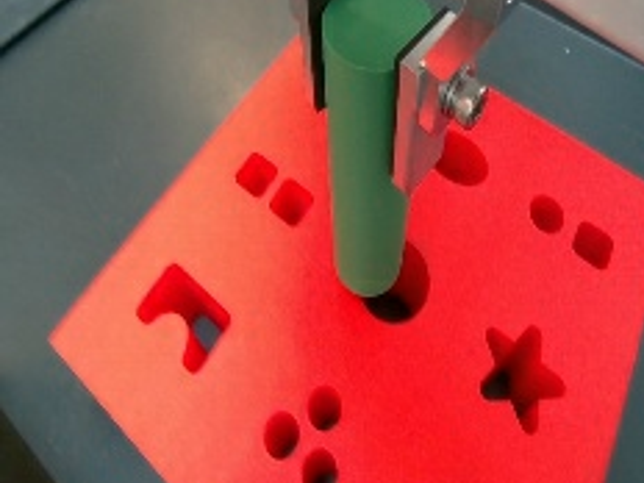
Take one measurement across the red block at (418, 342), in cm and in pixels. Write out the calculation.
Physical size ~ 24.7 cm
Opposite edges: (108, 265), (625, 394)
Size in the image = sqrt((625 - 108)**2 + (394 - 265)**2) = 533 px
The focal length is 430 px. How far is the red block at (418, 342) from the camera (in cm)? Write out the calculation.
Distance from the camera = focal length * physical size / size in the image = 430 * 24.7 / 533 = 19.9 cm
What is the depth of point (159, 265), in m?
0.216
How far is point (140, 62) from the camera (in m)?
0.343
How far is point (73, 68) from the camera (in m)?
0.341
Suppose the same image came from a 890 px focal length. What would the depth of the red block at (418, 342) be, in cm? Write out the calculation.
Distance from the camera = focal length * physical size / size in the image = 890 * 24.7 / 533 = 41.2 cm
